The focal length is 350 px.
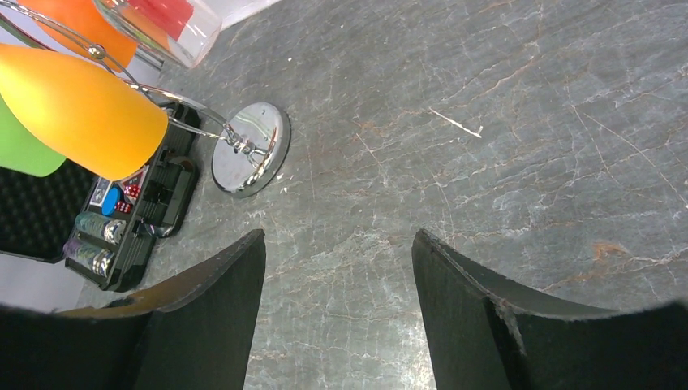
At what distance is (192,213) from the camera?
55.5 centimetres

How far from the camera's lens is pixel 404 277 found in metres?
0.320

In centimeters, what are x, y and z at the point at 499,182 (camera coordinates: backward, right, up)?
(-30.1, 13.5, 1.2)

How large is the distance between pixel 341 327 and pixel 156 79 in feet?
2.785

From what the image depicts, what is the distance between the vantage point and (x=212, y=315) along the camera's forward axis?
8.7cm

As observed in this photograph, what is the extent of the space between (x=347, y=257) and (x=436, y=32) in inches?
10.63

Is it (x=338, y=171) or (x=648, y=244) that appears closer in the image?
(x=648, y=244)

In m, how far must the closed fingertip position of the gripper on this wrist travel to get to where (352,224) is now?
0.224

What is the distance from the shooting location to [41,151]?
0.342 meters

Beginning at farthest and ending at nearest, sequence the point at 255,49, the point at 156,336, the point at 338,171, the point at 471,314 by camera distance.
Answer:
the point at 255,49 → the point at 338,171 → the point at 471,314 → the point at 156,336

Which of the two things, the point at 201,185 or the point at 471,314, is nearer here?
the point at 471,314

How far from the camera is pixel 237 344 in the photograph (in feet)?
0.355

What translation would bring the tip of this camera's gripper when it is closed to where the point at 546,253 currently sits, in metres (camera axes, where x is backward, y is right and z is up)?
(-0.113, 0.155, -0.026)

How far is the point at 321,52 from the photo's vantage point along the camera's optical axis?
1.656ft

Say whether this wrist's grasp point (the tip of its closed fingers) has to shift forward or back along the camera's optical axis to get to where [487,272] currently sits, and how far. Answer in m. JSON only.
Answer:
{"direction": "back", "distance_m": 0.053}

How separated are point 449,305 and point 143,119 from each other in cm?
29.2

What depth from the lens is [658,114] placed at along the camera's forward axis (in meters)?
0.253

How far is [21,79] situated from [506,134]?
37.5 centimetres

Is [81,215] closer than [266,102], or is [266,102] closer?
[266,102]

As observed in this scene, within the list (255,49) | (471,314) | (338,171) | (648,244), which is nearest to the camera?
(471,314)

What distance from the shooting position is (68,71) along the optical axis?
25.6 cm

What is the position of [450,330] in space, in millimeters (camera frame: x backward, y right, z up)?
(-97, 30, -37)

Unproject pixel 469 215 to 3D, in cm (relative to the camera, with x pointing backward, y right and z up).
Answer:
(-30.6, 11.1, -1.7)

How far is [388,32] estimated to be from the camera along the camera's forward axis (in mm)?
441

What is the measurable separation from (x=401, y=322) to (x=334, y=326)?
7.2 cm

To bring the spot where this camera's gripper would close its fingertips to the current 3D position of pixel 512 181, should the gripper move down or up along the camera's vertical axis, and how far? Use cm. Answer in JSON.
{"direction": "up", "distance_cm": 2.9}

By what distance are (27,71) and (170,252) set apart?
0.360 metres
